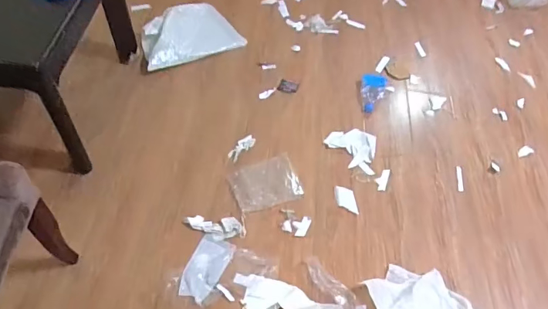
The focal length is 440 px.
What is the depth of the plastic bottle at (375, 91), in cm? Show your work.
Edge pixels: (370, 73), (370, 113)
True span ≈ 14.6 cm
Span in pixels = 113 - 73 = 40 px
Distance = focal length · true span / span in pixels = 440 · 14.6 / 40 = 160.6 cm
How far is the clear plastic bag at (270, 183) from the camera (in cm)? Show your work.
Edge pixels: (233, 196), (297, 175)
True span ≈ 20.9 cm
Span in pixels = √((297 - 233)² + (196 - 175)²) = 67 px
Distance = focal length · true span / span in pixels = 440 · 20.9 / 67 = 137.3 cm
